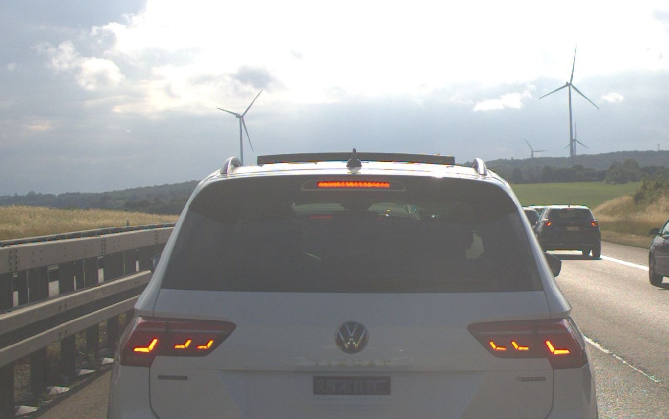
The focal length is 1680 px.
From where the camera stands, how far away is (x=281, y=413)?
18.3 ft

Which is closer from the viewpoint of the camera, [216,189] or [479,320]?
[479,320]

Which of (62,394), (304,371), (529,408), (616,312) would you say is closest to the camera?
(529,408)

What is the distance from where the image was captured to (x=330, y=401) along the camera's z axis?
5573mm

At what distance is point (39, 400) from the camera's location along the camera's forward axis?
1331 cm

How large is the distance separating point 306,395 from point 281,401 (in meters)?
0.21

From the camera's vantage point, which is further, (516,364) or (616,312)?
(616,312)

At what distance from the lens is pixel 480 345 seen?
5560 mm

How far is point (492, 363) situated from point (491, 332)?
10 cm

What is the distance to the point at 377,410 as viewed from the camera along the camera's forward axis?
5.61m

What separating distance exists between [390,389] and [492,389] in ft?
1.44

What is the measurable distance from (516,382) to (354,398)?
547 mm

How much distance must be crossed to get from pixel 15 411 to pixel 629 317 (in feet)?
36.1

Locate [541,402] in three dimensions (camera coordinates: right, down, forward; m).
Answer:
(0.69, 0.64, 5.56)

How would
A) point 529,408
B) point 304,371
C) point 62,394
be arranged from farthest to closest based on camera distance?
point 62,394 → point 304,371 → point 529,408

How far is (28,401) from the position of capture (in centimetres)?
1399

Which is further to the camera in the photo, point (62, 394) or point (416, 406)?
point (62, 394)

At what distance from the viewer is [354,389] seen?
5779 mm

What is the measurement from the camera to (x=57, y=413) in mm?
12438

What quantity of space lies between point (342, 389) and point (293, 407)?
0.68 ft

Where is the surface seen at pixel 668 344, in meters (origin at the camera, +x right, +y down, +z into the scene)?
(3.53, 1.41, 17.64)

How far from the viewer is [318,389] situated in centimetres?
560

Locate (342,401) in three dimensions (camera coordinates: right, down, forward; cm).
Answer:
(3, 63, 557)
